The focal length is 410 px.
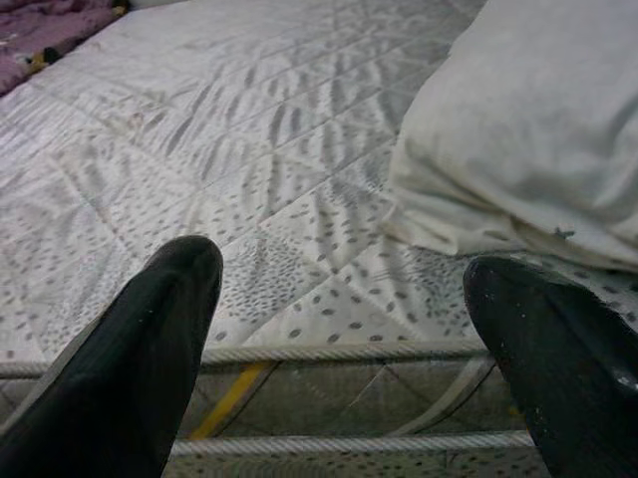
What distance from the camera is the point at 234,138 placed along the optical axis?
20.36 inches

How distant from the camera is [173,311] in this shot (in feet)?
0.238

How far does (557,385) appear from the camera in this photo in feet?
0.225

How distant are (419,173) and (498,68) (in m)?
0.091

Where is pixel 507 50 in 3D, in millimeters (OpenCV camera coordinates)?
(132, -133, 283)

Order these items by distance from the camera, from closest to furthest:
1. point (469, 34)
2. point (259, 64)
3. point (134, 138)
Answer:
point (469, 34)
point (134, 138)
point (259, 64)

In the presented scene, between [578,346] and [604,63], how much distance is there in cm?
24.5

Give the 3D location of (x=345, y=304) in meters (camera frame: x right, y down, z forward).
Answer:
(0.018, 0.047, 0.293)

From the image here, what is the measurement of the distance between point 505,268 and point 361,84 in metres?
0.544

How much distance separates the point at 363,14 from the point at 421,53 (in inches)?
11.48

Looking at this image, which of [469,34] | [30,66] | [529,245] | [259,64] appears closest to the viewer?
[529,245]

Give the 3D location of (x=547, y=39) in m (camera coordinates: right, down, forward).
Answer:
(0.152, -0.134, 0.269)

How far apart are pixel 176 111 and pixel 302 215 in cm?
36.5

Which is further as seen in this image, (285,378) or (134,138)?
(134,138)

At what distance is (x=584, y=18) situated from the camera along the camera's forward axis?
0.867 ft

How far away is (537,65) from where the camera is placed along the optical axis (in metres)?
0.260

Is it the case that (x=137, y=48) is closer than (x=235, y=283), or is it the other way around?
(x=235, y=283)

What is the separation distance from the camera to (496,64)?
0.925ft

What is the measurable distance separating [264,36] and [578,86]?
74.9cm

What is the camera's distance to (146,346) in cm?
6.3

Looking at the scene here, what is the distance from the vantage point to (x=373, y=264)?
1.041 ft

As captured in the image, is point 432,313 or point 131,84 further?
point 131,84

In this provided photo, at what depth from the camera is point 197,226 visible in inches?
15.40
